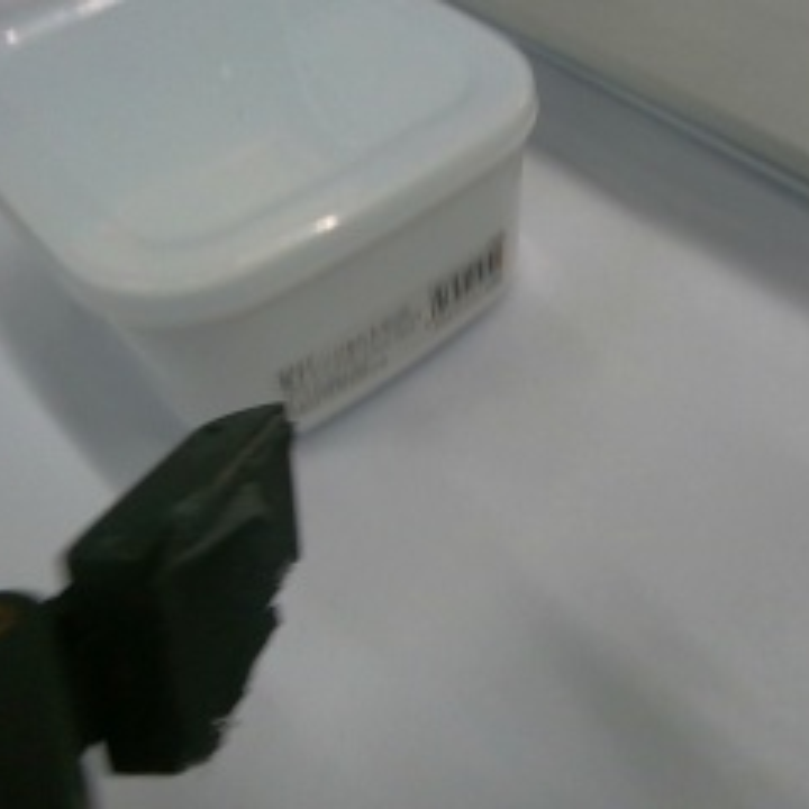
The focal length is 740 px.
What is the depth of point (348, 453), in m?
0.188
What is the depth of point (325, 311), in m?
0.161
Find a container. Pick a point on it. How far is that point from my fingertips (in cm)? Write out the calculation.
Where the fingertips would meet: at (565, 446), depth ≈ 11.2 cm
Container: at (234, 267), depth ≈ 13.6 cm
Forward = object depth − fingertip depth = 13.6 − 11.2 = 2.4 cm
Right of the fingertips ≈ -6.0 cm
Down from the fingertips ≈ -3.2 cm
Distance = √(forward² + right² + down²) = √(2.4² + (-6.0)² + (-3.2)²) = 7.2 cm
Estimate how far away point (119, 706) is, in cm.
6.4
